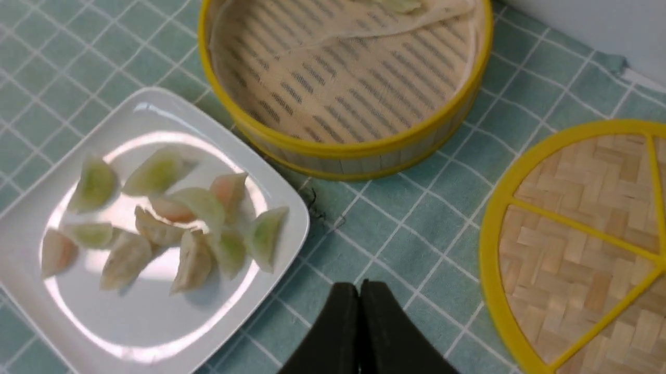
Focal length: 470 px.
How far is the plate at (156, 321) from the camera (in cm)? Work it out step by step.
Physical size ≈ 23.8 cm
Edge pixels: (45, 340), (251, 150)
Size in pixels = √((251 − 45)² + (340 − 150)²) = 280 px
Distance from the camera = focal length × physical size / size in pixels = 470 × 23.8 / 280 = 40.0 cm
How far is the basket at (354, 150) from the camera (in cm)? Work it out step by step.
Physical size ≈ 22.0 cm
Edge pixels: (214, 90), (477, 90)
Size in pixels = 477 − 214 = 263 px
Distance from the camera = focal length × physical size / size in pixels = 470 × 22.0 / 263 = 39.3 cm
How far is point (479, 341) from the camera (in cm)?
38.7
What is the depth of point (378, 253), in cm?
41.4
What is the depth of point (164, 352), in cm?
39.7
